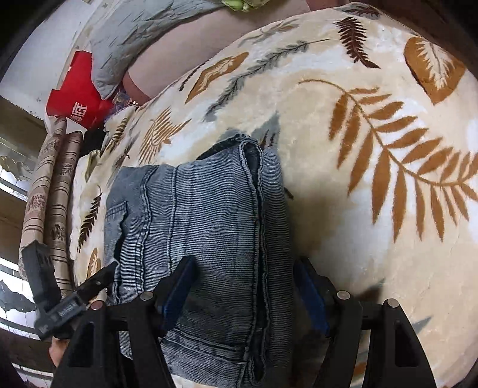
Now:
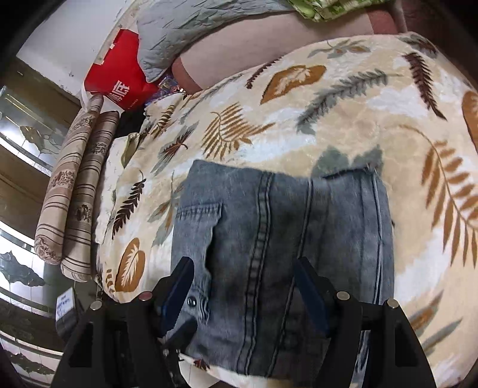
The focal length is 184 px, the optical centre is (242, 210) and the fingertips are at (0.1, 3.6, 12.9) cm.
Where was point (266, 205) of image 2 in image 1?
[145, 195]
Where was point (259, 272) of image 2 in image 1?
[141, 260]
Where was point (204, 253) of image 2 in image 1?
[114, 247]
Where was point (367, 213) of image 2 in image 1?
[237, 187]
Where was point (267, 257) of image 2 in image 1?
[148, 245]
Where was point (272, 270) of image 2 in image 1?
[150, 256]
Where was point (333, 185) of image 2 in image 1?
[199, 163]
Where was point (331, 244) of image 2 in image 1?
[199, 227]
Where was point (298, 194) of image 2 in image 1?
[165, 180]
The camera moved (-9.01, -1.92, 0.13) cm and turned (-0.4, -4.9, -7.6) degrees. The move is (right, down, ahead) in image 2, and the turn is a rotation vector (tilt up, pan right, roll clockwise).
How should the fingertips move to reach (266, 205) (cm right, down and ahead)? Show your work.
In image 1: (145, 195)
Lens distortion: too large to triangulate
Depth by eye ≈ 15.6 cm
Right of the camera = (x − centre x) × depth ÷ focal length = (266 − 242) × 15.6 ÷ 184 = 2.0 cm
Down from the camera = (y − centre y) × depth ÷ focal length = (205 − 210) × 15.6 ÷ 184 = -0.4 cm
From the fingertips = (right, down, depth) − fingertips = (2.0, -0.4, 15.6) − (0.1, 3.6, 12.9) = (1.9, -4.0, 2.7) cm
Between the fingers? no
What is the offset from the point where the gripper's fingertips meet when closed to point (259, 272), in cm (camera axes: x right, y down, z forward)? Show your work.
In image 1: (141, 260)
Lens distortion: too large to triangulate
Depth by eye ≈ 13.9 cm
Right of the camera ≈ 1.4 cm
Down from the camera ≈ 4.9 cm
From the fingertips = (right, down, depth) − fingertips = (1.4, 4.9, 13.9) − (0.1, 3.6, 12.9) = (1.3, 1.3, 1.0) cm
Between the fingers? maybe
